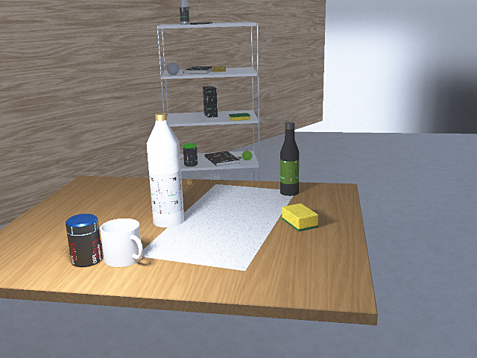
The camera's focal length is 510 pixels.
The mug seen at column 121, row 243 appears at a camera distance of 1.19 m.
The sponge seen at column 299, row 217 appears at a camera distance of 1.37 m.
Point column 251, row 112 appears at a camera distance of 3.07 m.
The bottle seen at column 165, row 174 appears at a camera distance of 1.37 m.
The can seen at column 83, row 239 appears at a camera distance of 1.19 m.
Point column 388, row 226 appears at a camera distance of 3.35 m.
